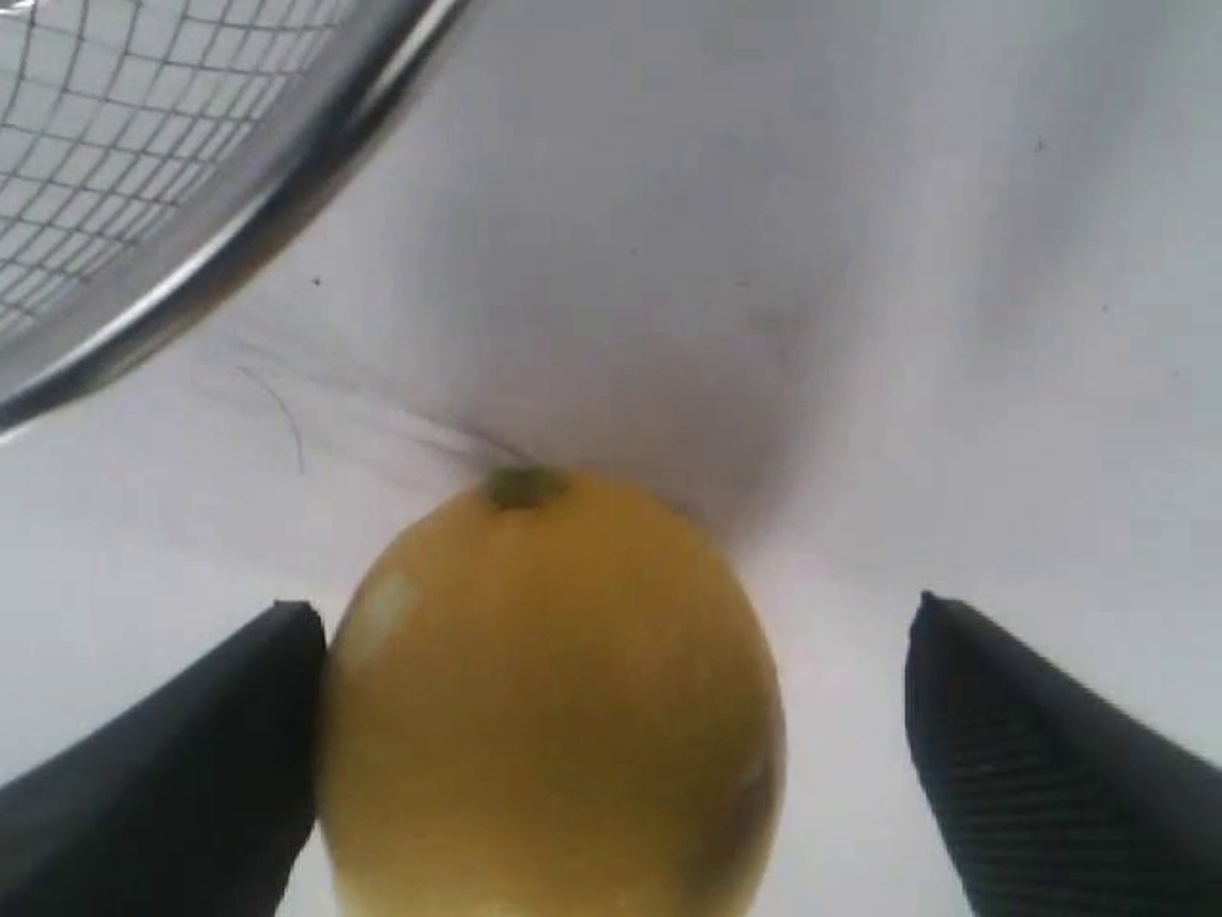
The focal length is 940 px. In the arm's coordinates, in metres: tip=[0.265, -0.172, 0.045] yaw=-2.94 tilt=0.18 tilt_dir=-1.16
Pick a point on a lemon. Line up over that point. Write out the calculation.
Lemon: at (556, 709)
Going straight down, the gripper lands at: (621, 667)
Gap right in the picture ≈ -0.006 m
Gap up in the picture ≈ 0.006 m (measured in the arm's xy plane; from this camera angle, the point appears below the landing spot)
Picture right, in the arm's axes = (cos(yaw), sin(yaw)) = (cos(-2.94), sin(-2.94)) = (-0.980, -0.200)
Picture up, in the arm's axes = (-sin(yaw), cos(yaw)) = (0.200, -0.980)
Move = gap right * picture right + gap up * picture up = -0.006 * (-0.980, -0.200) + 0.006 * (0.200, -0.980) = (0.007, -0.005) m
Goal = tip + move = (0.265, -0.172) + (0.007, -0.005) = (0.272, -0.177) m
Distance to move = sqrt(0.007^2 + (-0.005)^2) = 0.009 m
Lined up to begin with (within 0.02 m)? 0.009 < 0.02, so yes
